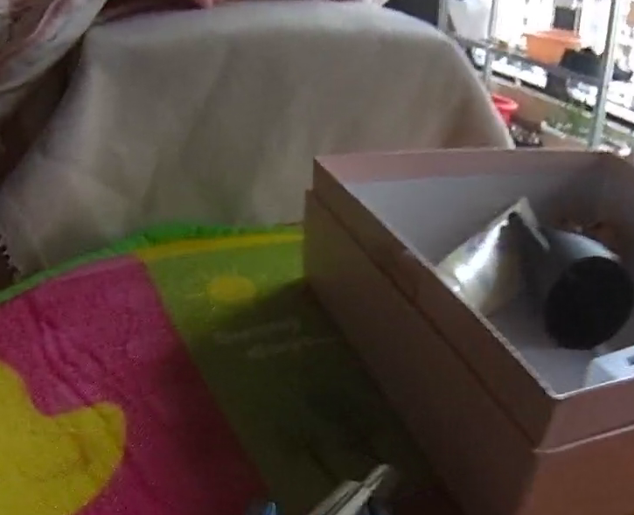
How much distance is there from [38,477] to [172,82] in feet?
0.776

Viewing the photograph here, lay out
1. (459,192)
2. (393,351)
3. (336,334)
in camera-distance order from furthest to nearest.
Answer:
(459,192)
(336,334)
(393,351)

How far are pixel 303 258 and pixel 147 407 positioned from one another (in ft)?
0.473

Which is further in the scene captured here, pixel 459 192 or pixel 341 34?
pixel 341 34

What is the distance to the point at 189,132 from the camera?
381mm

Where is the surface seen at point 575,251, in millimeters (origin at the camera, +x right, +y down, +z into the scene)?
(118, -5, 284)

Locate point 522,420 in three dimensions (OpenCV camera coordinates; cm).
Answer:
(5.7, 4.4, 17.0)

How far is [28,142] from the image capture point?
0.397 metres

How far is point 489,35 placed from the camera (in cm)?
262.6

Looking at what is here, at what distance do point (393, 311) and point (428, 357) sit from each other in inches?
1.15

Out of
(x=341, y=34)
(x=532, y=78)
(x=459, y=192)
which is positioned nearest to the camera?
(x=459, y=192)

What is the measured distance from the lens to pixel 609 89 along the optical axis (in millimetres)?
2029

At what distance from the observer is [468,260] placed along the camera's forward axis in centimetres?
30.6

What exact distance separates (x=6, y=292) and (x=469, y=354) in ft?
0.816

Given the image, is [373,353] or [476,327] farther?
[373,353]

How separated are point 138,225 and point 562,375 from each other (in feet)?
0.841

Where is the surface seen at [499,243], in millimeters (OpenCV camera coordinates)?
(92, -9, 323)

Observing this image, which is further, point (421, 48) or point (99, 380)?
point (421, 48)

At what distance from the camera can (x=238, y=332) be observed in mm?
299

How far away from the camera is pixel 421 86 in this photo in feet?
1.411

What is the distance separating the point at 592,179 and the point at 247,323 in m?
0.229

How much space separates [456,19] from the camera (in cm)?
263.1

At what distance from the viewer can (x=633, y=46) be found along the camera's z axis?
2.060m
